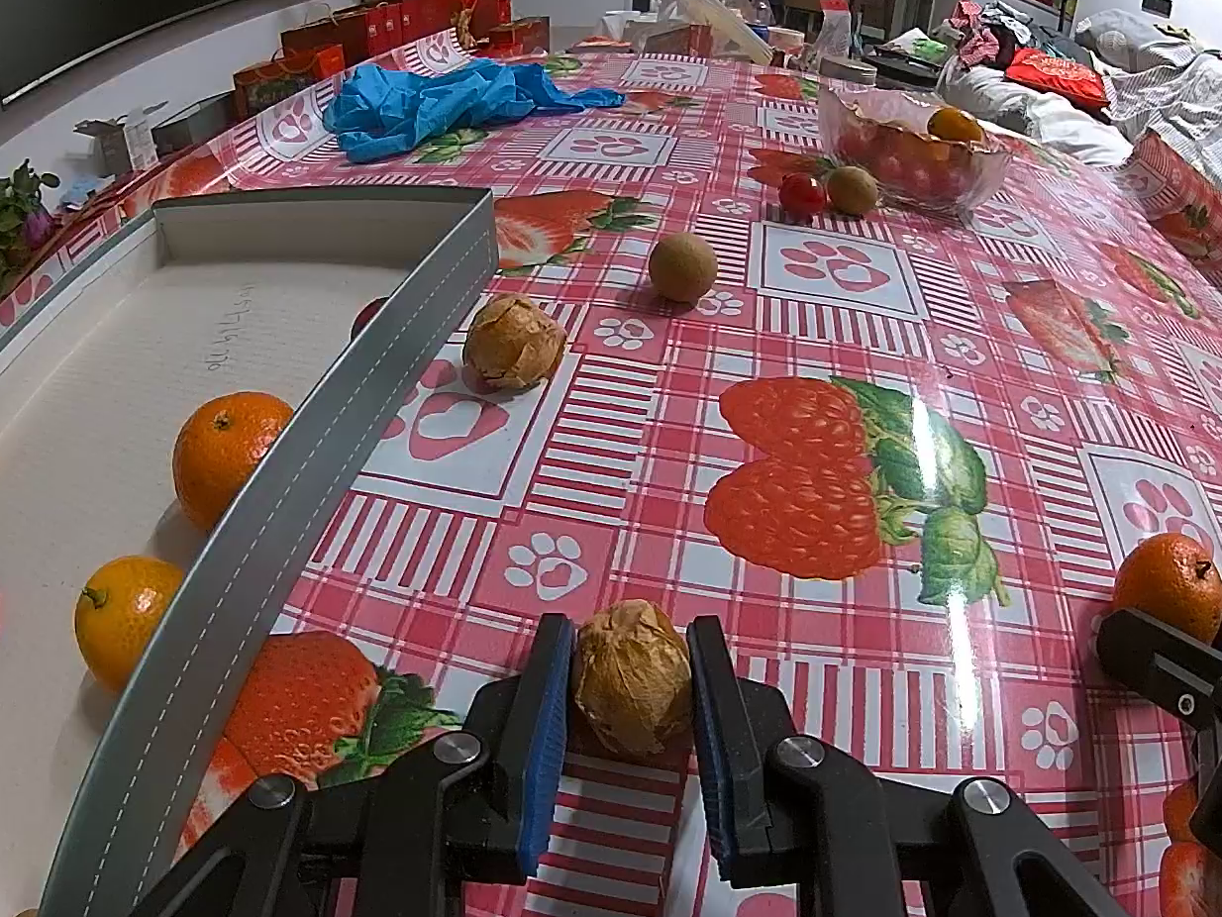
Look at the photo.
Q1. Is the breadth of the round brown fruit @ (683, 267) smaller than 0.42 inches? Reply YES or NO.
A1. NO.

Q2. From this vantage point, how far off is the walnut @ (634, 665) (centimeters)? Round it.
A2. 11

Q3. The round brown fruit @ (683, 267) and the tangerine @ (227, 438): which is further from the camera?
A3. round brown fruit

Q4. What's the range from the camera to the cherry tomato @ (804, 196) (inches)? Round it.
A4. 11

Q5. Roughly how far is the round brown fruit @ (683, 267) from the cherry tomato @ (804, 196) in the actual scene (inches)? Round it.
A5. 4

